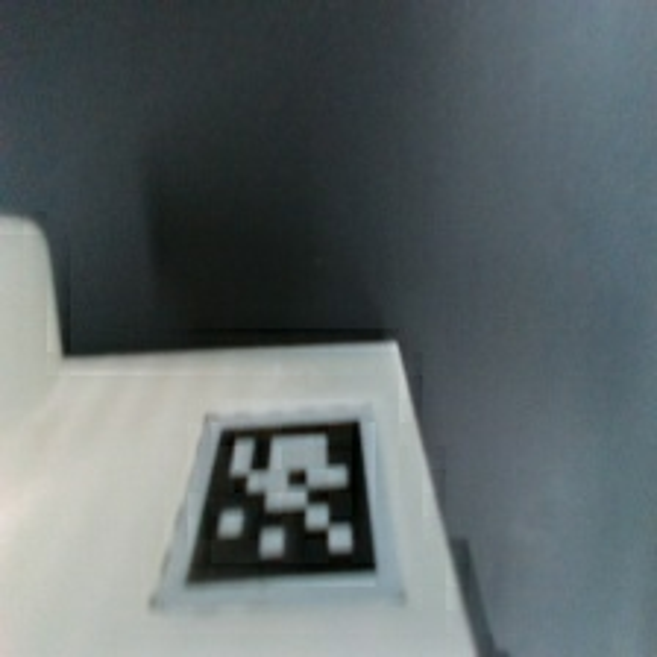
Relative to the camera, pixel [473, 318] sits at a depth of 3.2 in.
Pixel [60, 280] sits 3.1 in from the camera.
Pixel [450, 195] sits 3.0 in from the camera.
The depth of pixel [400, 283] is 3.1 in.
In this image, the depth of pixel [453, 121] is roughly 2.9 in.
The depth of pixel [379, 371] is 3.0 in.
A straight line from pixel [453, 121] to pixel [379, 371] would be 1.0 in long.
